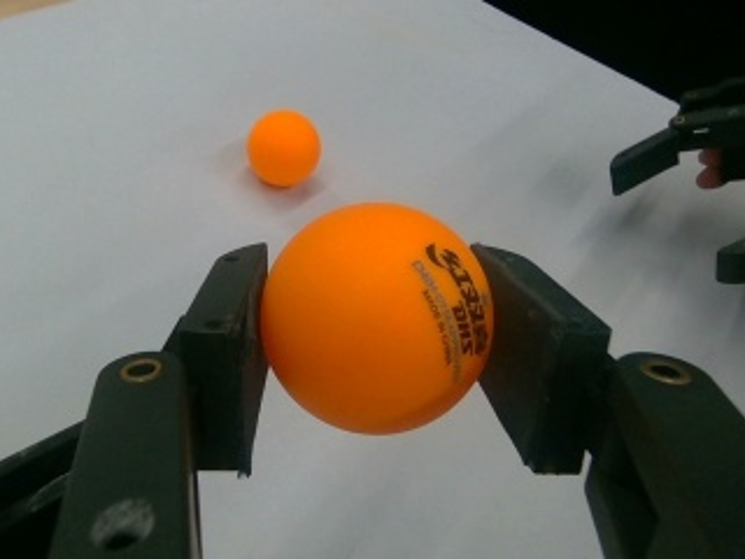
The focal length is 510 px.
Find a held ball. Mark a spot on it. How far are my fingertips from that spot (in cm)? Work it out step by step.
Where the fingertips would meet: pixel (361, 288), depth ≈ 11.2 cm
Held ball: pixel (285, 147), depth ≈ 26.2 cm
Forward = object depth − fingertip depth = 26.2 − 11.2 = 15.0 cm
Right of the fingertips ≈ -2.6 cm
Down from the fingertips ≈ -7.0 cm
Distance = √(forward² + right² + down²) = √(15.0² + (-2.6)² + (-7.0)²) = 16.8 cm
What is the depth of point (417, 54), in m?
0.403
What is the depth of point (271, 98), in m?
0.334
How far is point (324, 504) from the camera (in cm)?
19.2
